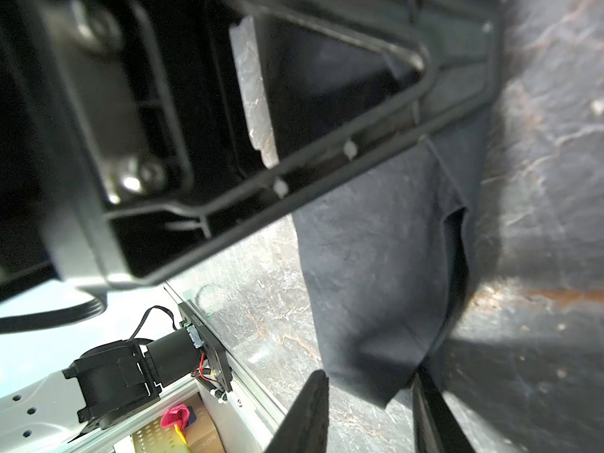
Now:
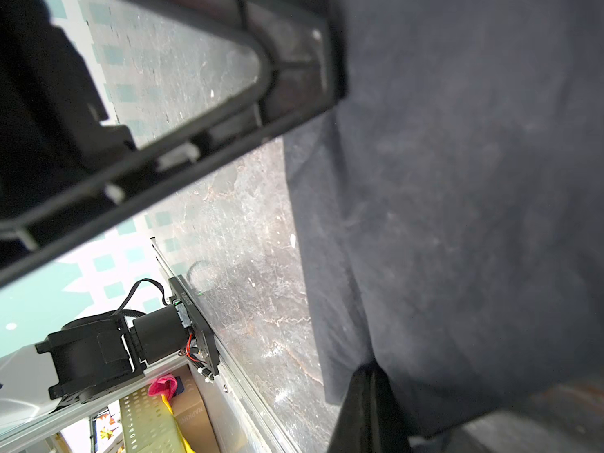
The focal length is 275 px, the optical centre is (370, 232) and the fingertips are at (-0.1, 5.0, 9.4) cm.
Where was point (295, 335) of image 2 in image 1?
[304, 323]
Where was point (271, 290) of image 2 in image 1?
[279, 286]
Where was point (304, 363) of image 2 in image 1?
[313, 349]
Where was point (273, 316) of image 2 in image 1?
[282, 311]
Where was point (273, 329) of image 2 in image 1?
[283, 324]
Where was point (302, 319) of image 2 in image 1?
[308, 305]
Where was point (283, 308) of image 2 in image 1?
[291, 300]
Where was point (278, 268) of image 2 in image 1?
[284, 263]
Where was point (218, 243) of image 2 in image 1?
[228, 255]
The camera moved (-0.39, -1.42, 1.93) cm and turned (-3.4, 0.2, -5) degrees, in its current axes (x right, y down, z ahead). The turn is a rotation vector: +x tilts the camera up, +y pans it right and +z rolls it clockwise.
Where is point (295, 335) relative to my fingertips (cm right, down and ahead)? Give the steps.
In image 1: (304, 323)
Lens distortion: small
Without the rotation = (304, 323) rotated by (3.4, -0.2, 5) degrees = (297, 299)
Disparity in y = 299 - 335 = -36 px
Pixels from centre = 299 - 232 = 67 px
Depth = (focal length * move down - pixels from centre * move ahead) / disparity = (275 * (-1.42) - 67 * 1.93) / (-36) = (-390.5 - 129.31) / (-36) = -519.81 / (-36) = 14.4 cm
Right of the camera ~ -3.9 cm
Down from the camera ~ 5.1 cm
From the fingertips = (right, down, depth) - fingertips = (-3.9, 5.1, 14.4) - (-0.1, 5.0, 9.4) = (-3.8, 0.1, 5.0) cm
Would closing now pinch that exact spot? no
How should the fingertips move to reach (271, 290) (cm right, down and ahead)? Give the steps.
In image 1: (279, 286)
Lens distortion: small
Without the rotation = (279, 286) rotated by (3.4, -0.2, 5) degrees = (275, 261)
Disparity in y = 261 - 290 = -29 px
Pixels from centre = 261 - 232 = 29 px
Depth = (focal length * move down - pixels from centre * move ahead) / disparity = (275 * (-1.42) - 29 * 1.93) / (-29) = (-390.5 - 55.97) / (-29) = -446.47 / (-29) = 15.4 cm
Right of the camera ~ -5.6 cm
Down from the camera ~ 3.0 cm
From the fingertips = (right, down, depth) - fingertips = (-5.6, 3.0, 15.4) - (-0.1, 5.0, 9.4) = (-5.5, -2.0, 6.0) cm
Would closing now pinch that exact spot? no
